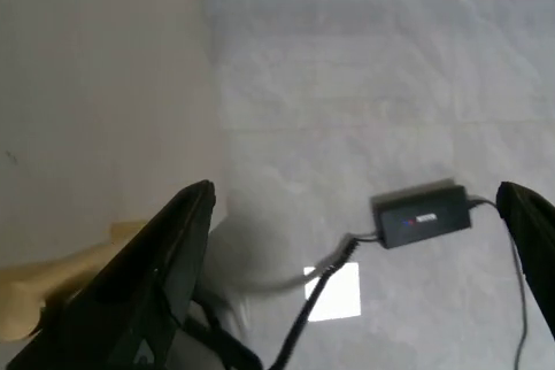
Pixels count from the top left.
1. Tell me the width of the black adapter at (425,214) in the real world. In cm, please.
About 10.0 cm across.
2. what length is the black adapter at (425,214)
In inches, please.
8.0 in or so.
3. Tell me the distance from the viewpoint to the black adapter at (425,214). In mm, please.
790 mm from the camera.
